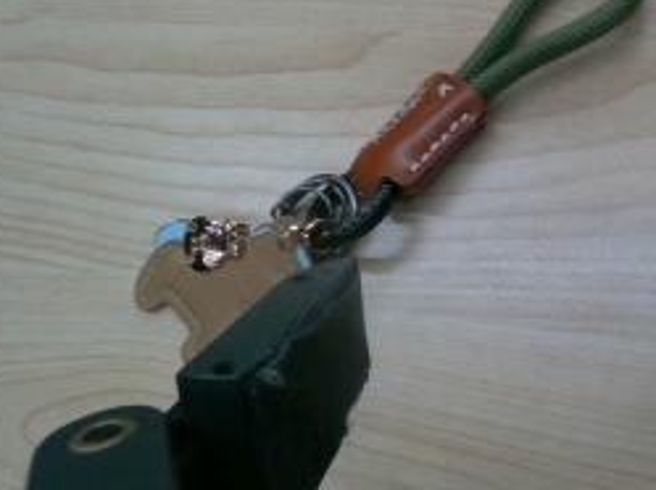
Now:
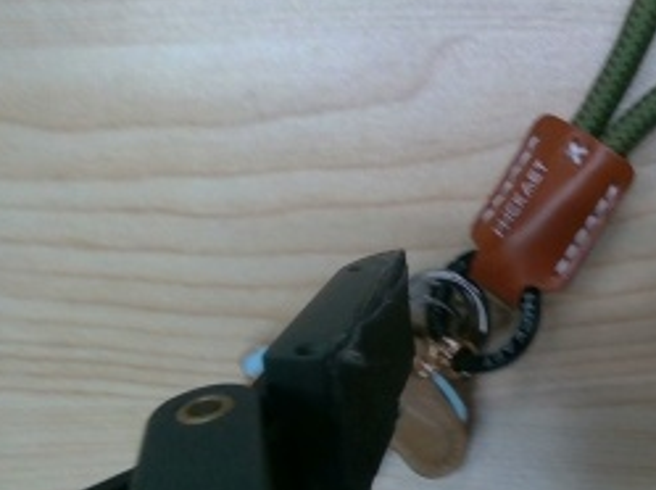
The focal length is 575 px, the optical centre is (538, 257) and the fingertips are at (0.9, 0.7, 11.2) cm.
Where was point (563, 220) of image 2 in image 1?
[423, 136]
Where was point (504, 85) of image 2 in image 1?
[416, 64]
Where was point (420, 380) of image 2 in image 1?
[285, 253]
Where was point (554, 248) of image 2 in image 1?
[413, 155]
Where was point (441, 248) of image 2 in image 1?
[340, 171]
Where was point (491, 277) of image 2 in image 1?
[362, 177]
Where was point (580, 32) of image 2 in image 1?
[474, 35]
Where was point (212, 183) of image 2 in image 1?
[192, 111]
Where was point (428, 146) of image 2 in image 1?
[350, 99]
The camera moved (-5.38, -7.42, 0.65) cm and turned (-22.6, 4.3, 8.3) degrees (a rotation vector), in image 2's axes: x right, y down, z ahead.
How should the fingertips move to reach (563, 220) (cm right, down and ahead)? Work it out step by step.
Same point in image 1: (423, 136)
Lens distortion: small
Corrected for the turn = (423, 136) rotated by (22.6, -4.3, -8.3) degrees = (313, -116)
Shift in y = -116 - 220 = -336 px
Pixels from centre = -116 - 257 = -373 px
Depth = (focal length · move down - pixels from centre · move ahead) / shift = (575 · (-7.42) - (-373) · 0.65) / (-336) = (-4266.5 - (-242.45)) / (-336) = -4024.05 / (-336) = 12.0 cm
Right of the camera = (x - centre x) · depth / focal length = (563 - 538) · 12.0 / 575 = 0.5 cm
Down from the camera = (y - centre y) · depth / focal length = (220 - 257) · 12.0 / 575 = -0.8 cm
From the fingertips = (right, down, depth) - fingertips = (0.5, -0.8, 12.0) - (0.9, 0.7, 11.2) = (-0.4, -1.5, 0.8) cm
Between the fingers? maybe
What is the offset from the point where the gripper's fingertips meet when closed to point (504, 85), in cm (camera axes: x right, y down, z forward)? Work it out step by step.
Same point in image 1: (416, 64)
Lens distortion: small
Corrected for the turn = (416, 64) rotated by (22.6, -4.3, -8.3) degrees = (278, -222)
Shift in y = -222 - 85 = -307 px
Pixels from centre = -222 - 257 = -479 px
Depth = (focal length · move down - pixels from centre · move ahead) / shift = (575 · (-7.42) - (-479) · 0.65) / (-307) = (-4266.5 - (-311.35)) / (-307) = -3955.15 / (-307) = 12.9 cm
Right of the camera = (x - centre x) · depth / focal length = (504 - 538) · 12.9 / 575 = -0.8 cm
Down from the camera = (y - centre y) · depth / focal length = (85 - 257) · 12.9 / 575 = -3.9 cm
From the fingertips = (right, down, depth) - fingertips = (-0.8, -3.9, 12.9) - (0.9, 0.7, 11.2) = (-1.7, -4.6, 1.7) cm
Between the fingers? no
